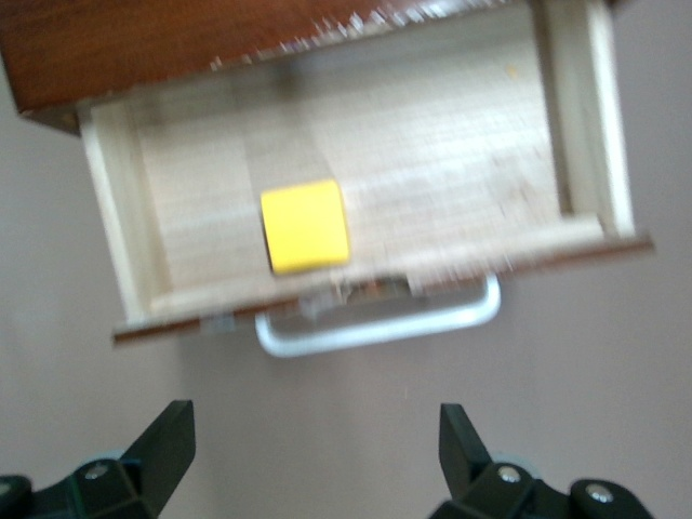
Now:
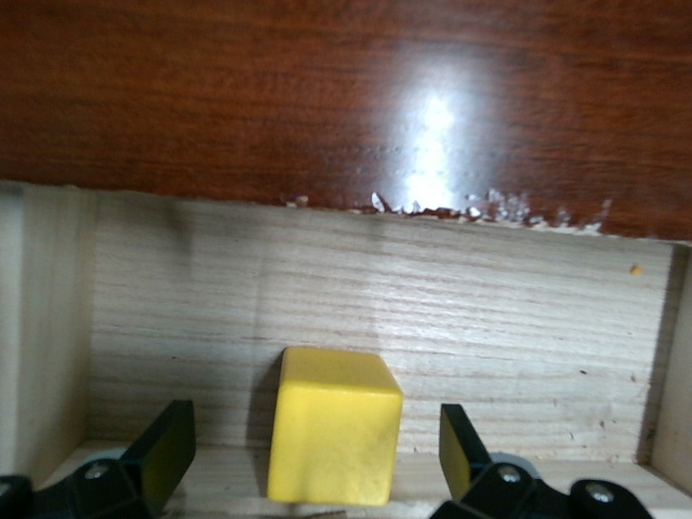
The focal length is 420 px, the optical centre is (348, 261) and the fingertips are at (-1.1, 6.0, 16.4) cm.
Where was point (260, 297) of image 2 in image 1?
[251, 172]
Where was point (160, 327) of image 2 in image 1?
[196, 208]
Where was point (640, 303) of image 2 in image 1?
[525, 98]
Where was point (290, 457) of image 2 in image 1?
[278, 242]
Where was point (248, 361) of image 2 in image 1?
[255, 215]
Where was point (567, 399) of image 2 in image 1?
[490, 187]
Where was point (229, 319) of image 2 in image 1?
[236, 191]
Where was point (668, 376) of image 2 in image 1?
[566, 148]
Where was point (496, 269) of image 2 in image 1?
[399, 100]
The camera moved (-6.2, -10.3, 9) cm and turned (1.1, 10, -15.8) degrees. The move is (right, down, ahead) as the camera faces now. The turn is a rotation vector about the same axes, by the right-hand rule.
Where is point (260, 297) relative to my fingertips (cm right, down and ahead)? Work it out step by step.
Match in image 1: (251, 172)
Lens distortion: small
With the camera's turn undone = (251, 172) rotated by (-1.1, -10, 15.8) degrees = (200, 141)
Shift in y = 141 - 297 = -156 px
Pixels from centre = 141 - 261 = -120 px
Depth = (focal length * move down - pixels from centre * move ahead) / shift = (420 * (-10.3) - (-120) * 9) / (-156) = (-4326 - (-1080)) / (-156) = -3246 / (-156) = 20.8 cm
Right of the camera = (x - centre x) * depth / focal length = (260 - 348) * 20.8 / 420 = -4.4 cm
Down from the camera = (y - centre y) * depth / focal length = (297 - 261) * 20.8 / 420 = 1.8 cm
From the fingertips = (right, down, depth) - fingertips = (-4.4, 1.8, 20.8) - (-1.1, 6.0, 16.4) = (-3.3, -4.2, 4.4) cm
Is that point where the fingertips would close? no
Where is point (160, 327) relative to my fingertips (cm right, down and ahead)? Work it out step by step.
Match in image 1: (196, 208)
Lens distortion: small
With the camera's turn undone = (196, 208) rotated by (-1.1, -10, 15.8) degrees = (130, 159)
Shift in y = 159 - 327 = -168 px
Pixels from centre = 159 - 261 = -102 px
Depth = (focal length * move down - pixels from centre * move ahead) / shift = (420 * (-10.3) - (-102) * 9) / (-168) = (-4326 - (-918)) / (-168) = -3408 / (-168) = 20.3 cm
Right of the camera = (x - centre x) * depth / focal length = (160 - 348) * 20.3 / 420 = -9.1 cm
Down from the camera = (y - centre y) * depth / focal length = (327 - 261) * 20.3 / 420 = 3.2 cm
From the fingertips = (right, down, depth) - fingertips = (-9.1, 3.2, 20.3) - (-1.1, 6.0, 16.4) = (-8.0, -2.8, 3.9) cm
Is that point where the fingertips would close? no
